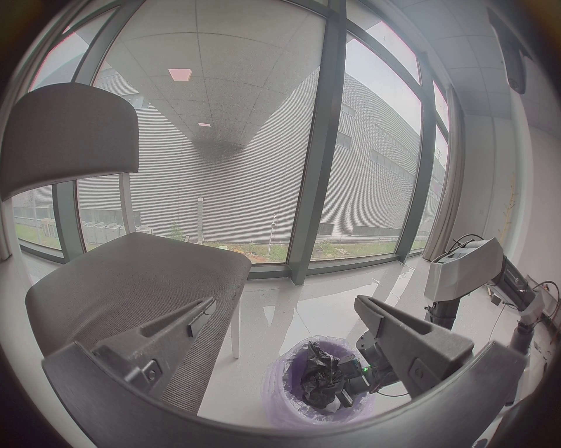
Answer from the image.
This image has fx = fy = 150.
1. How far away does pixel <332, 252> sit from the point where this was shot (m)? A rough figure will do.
The image puts pixel <332, 252> at a depth of 1.17 meters.
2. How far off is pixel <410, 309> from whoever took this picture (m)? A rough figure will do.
Along the camera's viewing axis, pixel <410, 309> is 0.75 meters out.
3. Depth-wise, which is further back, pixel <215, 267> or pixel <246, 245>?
Between pixel <215, 267> and pixel <246, 245>, the one lying at greater depth is pixel <246, 245>.
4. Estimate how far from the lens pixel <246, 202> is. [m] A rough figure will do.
From where the picture was taken, pixel <246, 202> is about 0.81 meters away.
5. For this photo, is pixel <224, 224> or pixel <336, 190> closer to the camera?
Looking at pixel <224, 224> and pixel <336, 190>, what sits nearer the lens is pixel <224, 224>.
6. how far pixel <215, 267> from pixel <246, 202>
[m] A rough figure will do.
The segment joining pixel <215, 267> and pixel <246, 202> has a length of 0.58 meters.
